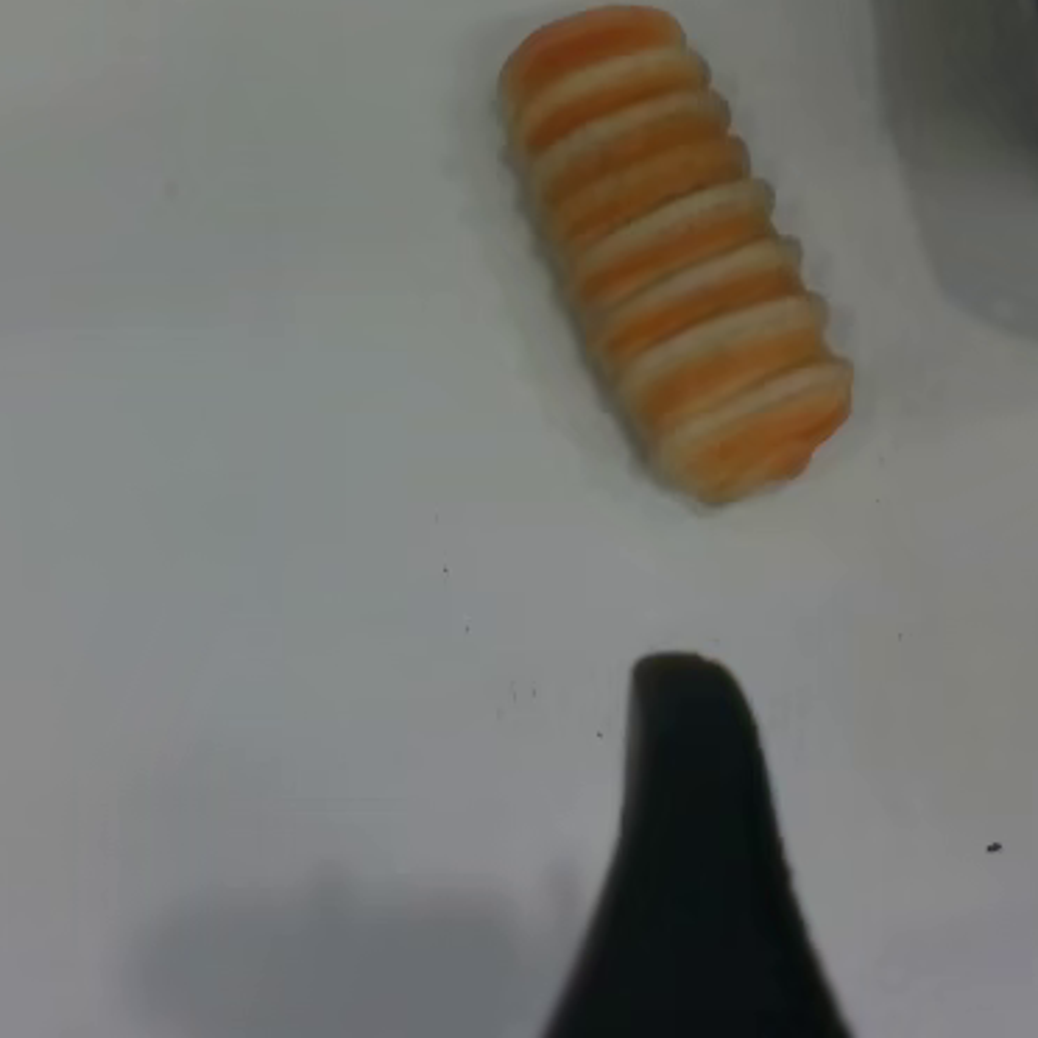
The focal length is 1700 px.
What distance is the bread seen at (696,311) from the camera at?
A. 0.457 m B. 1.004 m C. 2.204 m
A
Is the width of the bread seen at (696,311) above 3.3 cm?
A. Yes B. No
A
